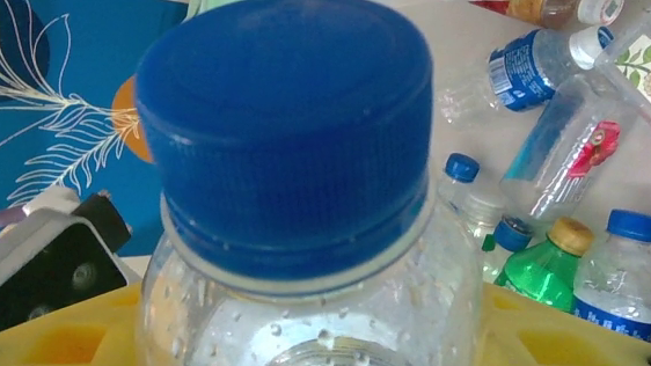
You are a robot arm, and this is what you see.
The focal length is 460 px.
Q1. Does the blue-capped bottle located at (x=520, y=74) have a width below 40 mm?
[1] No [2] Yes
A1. 1

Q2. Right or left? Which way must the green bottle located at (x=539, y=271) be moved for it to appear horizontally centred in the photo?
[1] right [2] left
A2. 2

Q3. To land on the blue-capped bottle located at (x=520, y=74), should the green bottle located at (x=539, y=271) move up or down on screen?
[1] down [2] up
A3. 2

